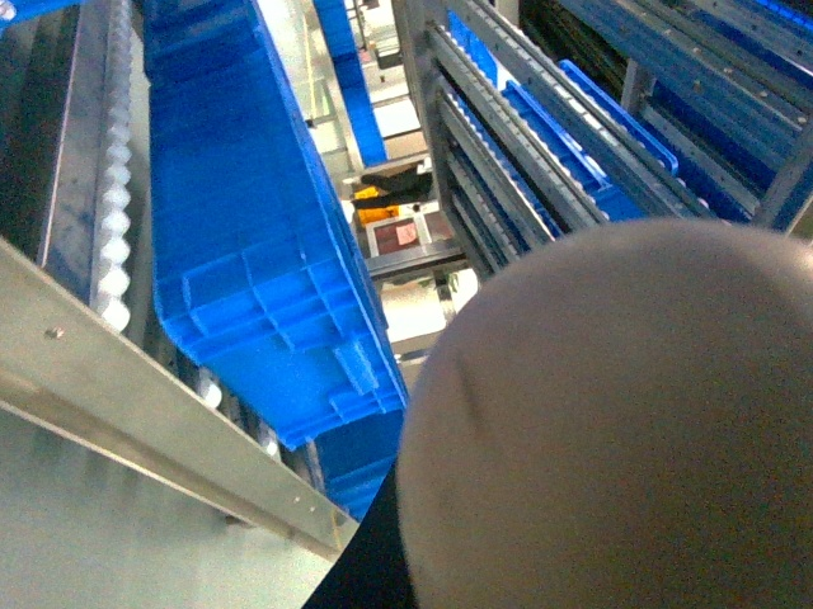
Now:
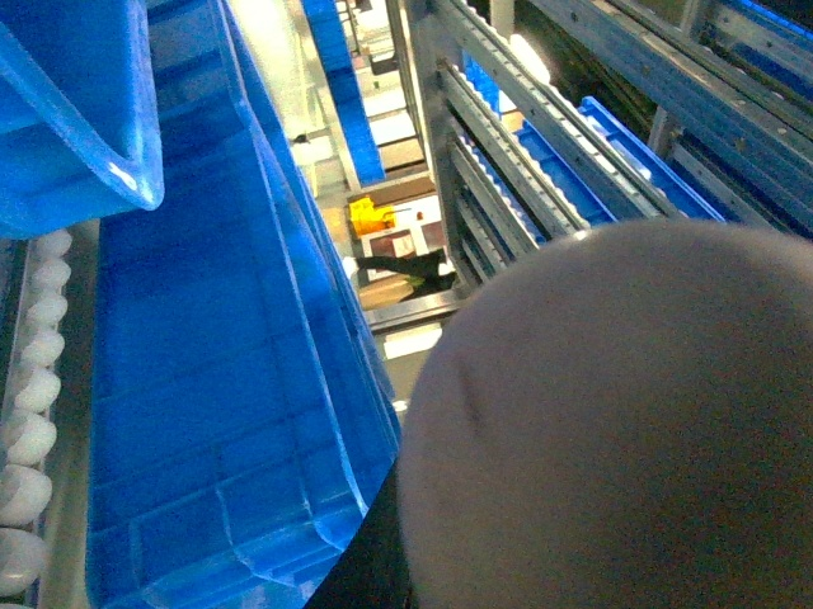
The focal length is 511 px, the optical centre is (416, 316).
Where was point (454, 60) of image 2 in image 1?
[441, 20]
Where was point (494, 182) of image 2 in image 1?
[478, 132]
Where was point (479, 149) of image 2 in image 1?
[466, 103]
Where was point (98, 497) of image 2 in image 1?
[159, 265]
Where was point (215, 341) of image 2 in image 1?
[239, 176]
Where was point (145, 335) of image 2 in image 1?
[187, 176]
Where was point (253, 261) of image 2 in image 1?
[267, 129]
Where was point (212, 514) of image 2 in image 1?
[239, 268]
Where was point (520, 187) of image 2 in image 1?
[494, 124]
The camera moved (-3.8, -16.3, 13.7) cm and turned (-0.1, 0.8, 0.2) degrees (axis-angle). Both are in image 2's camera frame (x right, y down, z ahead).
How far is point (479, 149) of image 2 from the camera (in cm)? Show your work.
In image 1: (466, 103)
Lens distortion: small
Corrected for the turn = (466, 103) rotated by (0.1, -0.8, -0.2) degrees = (458, 102)
Disparity in y = 102 - 149 = -47 px
Pixels from centre = 102 - 316 = -214 px
Depth = (focal length * move down - pixels from centre * move ahead) / disparity = (511 * (-16.3) - (-214) * 13.7) / (-47) = (-8329.3 - (-2931.8)) / (-47) = -5397.5 / (-47) = 114.8 cm
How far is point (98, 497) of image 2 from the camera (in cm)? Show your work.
In image 1: (159, 265)
Lens distortion: small
Corrected for the turn = (159, 265) rotated by (0.1, -0.8, -0.2) degrees = (150, 265)
Disparity in y = 265 - 497 = -232 px
Pixels from centre = 265 - 316 = -51 px
Depth = (focal length * move down - pixels from centre * move ahead) / disparity = (511 * (-16.3) - (-51) * 13.7) / (-232) = (-8329.3 - (-698.7)) / (-232) = -7630.6 / (-232) = 32.9 cm
